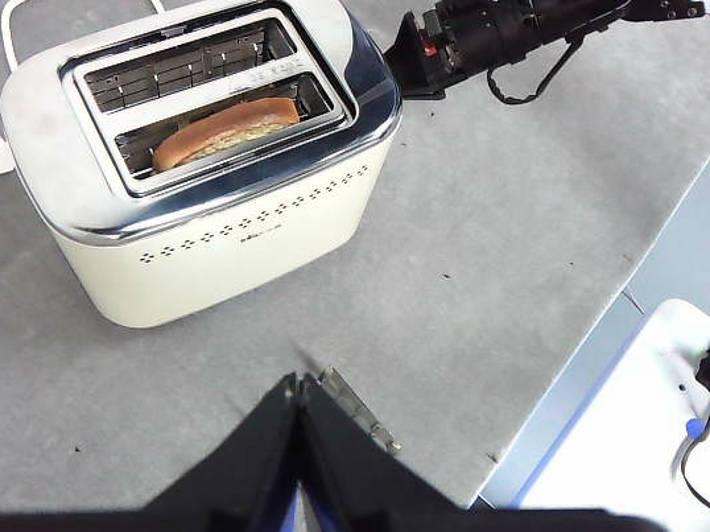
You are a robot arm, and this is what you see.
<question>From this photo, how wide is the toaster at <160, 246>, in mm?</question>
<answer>237 mm</answer>
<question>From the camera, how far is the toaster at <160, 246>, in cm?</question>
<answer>36.6 cm</answer>
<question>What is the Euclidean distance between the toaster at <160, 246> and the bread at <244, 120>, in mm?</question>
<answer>92 mm</answer>
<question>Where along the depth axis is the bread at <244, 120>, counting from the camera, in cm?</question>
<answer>36.5 cm</answer>
